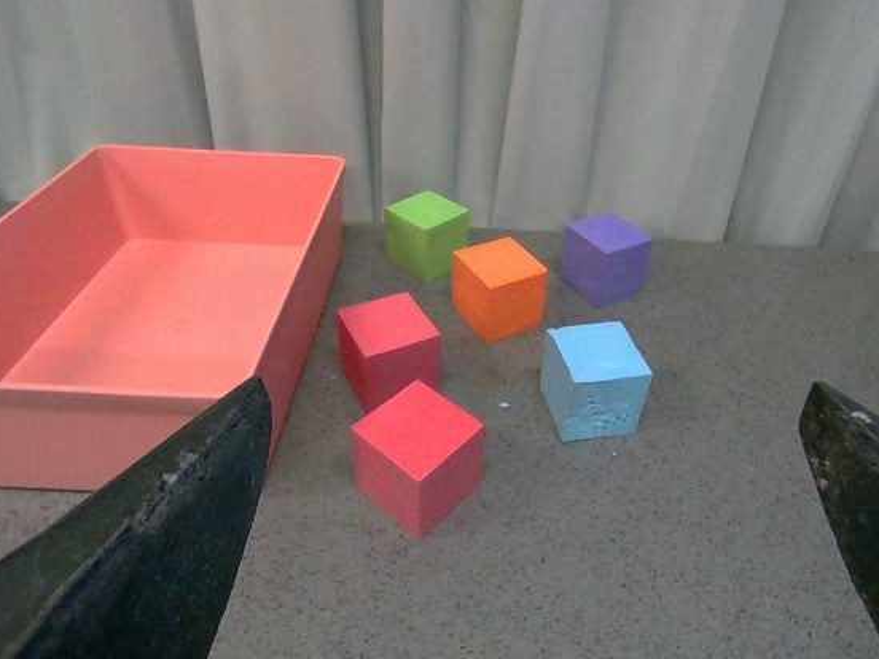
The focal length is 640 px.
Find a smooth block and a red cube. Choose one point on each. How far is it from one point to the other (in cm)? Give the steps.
Smooth block: at (418, 448), depth ≈ 37.5 cm
Red cube: at (389, 341), depth ≈ 45.5 cm
Offset in the image plane ≈ 6.2 cm
Depth offset = 45.5 - 37.5 = 8.0 cm
Total distance = sqrt(offset in the image plane^2 + depth offset^2) = sqrt(6.2^2 + 8.0^2) = 10.1 cm
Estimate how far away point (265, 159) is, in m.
0.61
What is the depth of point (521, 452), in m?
0.45
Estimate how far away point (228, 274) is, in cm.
61.5
